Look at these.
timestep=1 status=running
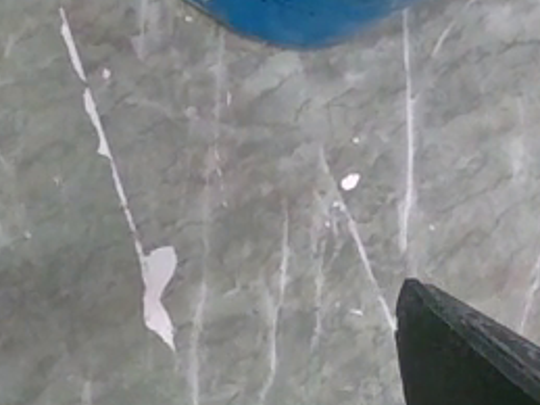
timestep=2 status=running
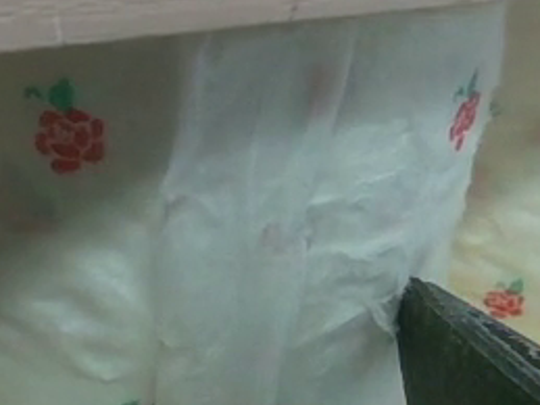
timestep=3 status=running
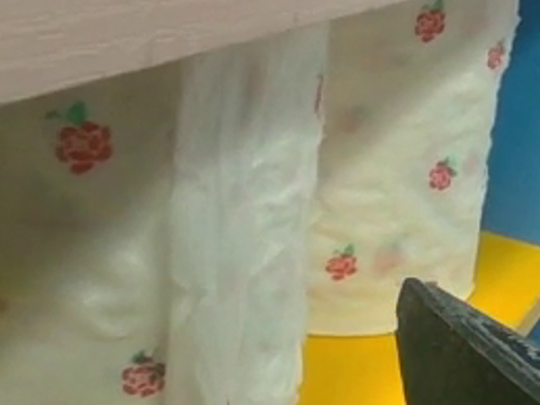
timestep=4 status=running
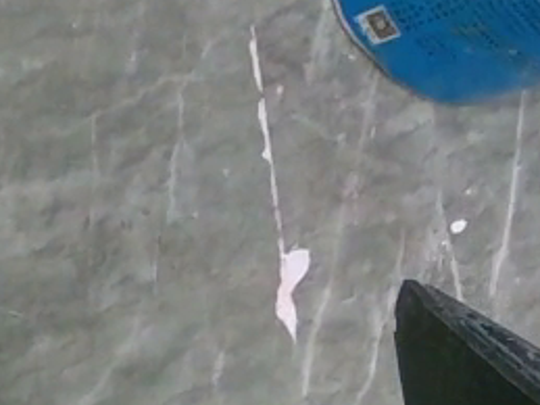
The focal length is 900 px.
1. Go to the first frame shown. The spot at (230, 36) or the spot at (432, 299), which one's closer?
the spot at (432, 299)
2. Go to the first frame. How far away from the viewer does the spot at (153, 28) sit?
approx. 11.8 inches
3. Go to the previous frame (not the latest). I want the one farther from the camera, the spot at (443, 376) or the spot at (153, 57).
the spot at (443, 376)
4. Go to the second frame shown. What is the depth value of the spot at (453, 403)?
approx. 4.9 inches
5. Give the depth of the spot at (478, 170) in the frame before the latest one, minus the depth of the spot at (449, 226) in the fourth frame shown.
-3.1 inches
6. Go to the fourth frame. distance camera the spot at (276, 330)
approx. 13.0 inches
